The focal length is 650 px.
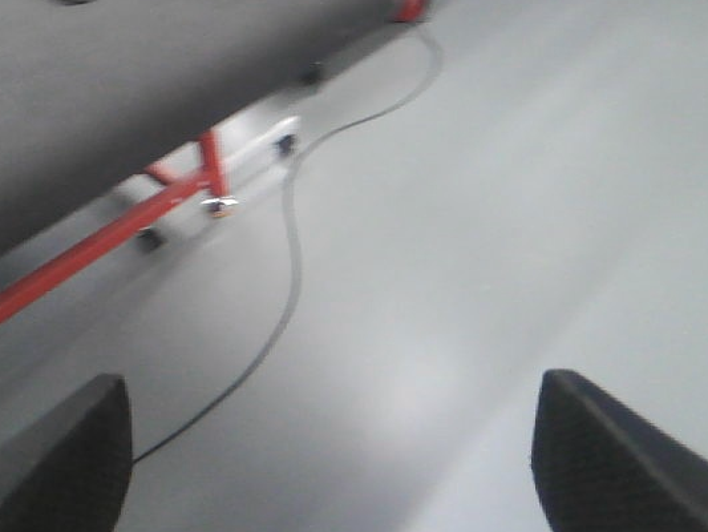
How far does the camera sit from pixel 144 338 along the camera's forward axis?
4.255ft

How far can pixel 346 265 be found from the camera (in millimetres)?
1432

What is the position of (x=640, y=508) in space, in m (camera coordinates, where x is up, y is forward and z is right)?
(-0.035, 0.096, 0.041)

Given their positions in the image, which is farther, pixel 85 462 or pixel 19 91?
pixel 19 91

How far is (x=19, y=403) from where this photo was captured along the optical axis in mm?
1191

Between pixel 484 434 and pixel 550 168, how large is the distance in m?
0.742

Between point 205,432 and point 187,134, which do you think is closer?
point 187,134

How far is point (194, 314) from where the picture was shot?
1.343 m

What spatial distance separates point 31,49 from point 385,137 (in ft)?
3.732

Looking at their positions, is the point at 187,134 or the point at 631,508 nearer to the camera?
the point at 631,508

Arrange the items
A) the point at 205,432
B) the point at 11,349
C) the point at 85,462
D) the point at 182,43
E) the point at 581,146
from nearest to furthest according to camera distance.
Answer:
the point at 85,462
the point at 182,43
the point at 205,432
the point at 11,349
the point at 581,146

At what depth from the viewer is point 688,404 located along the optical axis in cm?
122.2

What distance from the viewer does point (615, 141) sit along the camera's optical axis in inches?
66.25

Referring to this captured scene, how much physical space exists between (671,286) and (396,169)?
0.668 m

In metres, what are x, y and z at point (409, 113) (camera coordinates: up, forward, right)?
(0.413, 1.773, 0.151)

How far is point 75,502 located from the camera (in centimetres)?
9.5

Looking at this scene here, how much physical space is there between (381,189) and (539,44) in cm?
77.9

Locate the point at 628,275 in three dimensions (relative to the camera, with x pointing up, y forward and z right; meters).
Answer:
(-0.020, 1.399, 0.575)

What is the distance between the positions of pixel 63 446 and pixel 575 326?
4.355 ft

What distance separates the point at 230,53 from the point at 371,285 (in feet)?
2.511

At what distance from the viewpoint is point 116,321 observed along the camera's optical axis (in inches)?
52.00

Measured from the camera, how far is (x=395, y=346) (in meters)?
1.299

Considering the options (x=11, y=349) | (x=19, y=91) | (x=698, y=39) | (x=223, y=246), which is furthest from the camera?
(x=698, y=39)
